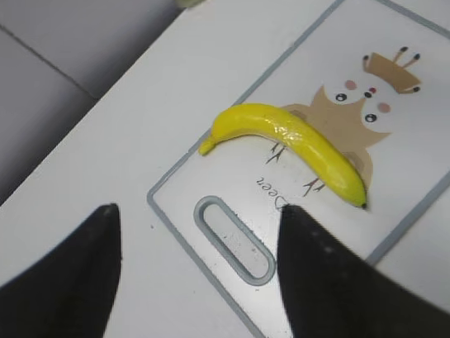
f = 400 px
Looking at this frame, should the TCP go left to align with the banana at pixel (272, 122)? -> Nope.
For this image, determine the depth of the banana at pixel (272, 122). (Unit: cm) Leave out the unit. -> 43.2
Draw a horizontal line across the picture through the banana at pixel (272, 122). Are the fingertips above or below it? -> Below.
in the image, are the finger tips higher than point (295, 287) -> Yep.
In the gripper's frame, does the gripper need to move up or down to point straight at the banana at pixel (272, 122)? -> down
